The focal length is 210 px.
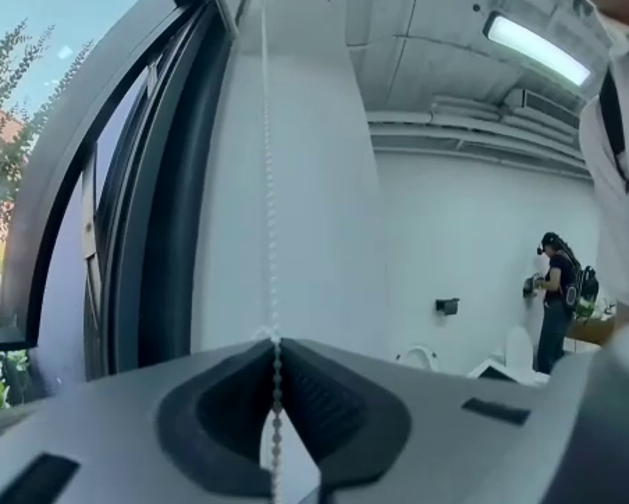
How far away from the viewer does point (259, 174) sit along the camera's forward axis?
0.254 metres

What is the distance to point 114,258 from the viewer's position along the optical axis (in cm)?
15.2

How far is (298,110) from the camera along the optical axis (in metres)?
0.270

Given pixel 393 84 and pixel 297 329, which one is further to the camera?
pixel 393 84

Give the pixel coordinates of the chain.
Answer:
[270, 233]

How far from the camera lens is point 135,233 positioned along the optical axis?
0.169 meters

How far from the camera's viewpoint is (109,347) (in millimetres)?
137

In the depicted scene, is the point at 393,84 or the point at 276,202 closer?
the point at 276,202

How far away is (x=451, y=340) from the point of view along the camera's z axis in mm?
1763

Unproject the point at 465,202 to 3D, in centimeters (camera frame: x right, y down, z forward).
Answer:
(159.3, -48.4, 199.4)

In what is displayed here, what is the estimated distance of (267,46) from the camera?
0.987 feet

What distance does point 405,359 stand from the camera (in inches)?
59.00

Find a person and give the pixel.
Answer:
(555, 295)

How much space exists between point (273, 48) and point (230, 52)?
93 millimetres

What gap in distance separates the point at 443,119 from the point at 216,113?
2.048 metres

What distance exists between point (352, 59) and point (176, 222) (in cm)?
187.8

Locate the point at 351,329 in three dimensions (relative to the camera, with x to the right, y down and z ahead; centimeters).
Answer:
(4.1, 8.3, 22.4)

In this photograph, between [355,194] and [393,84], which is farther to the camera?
[393,84]

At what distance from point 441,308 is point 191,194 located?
2111 millimetres
